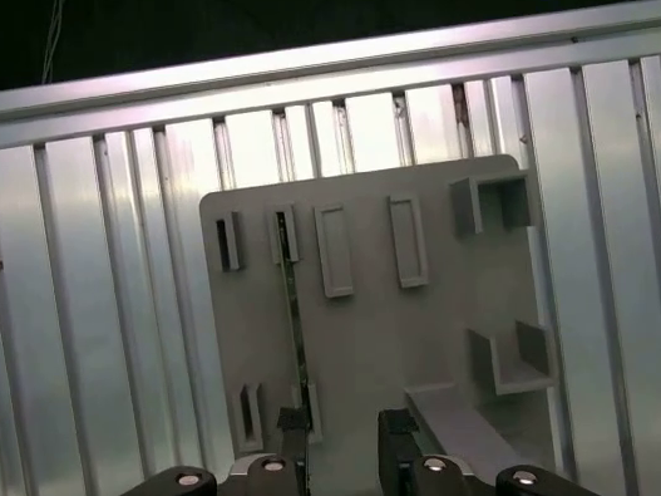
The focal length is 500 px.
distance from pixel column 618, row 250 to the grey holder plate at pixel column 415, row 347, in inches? 6.0 inches
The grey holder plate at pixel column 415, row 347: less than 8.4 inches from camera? No
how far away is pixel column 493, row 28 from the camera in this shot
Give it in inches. 12.8 inches
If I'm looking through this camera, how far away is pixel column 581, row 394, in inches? 13.2 inches
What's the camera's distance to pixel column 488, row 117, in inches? 13.0 inches
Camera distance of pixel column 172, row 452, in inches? 12.9 inches
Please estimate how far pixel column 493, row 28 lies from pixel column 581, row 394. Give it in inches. 9.9 inches
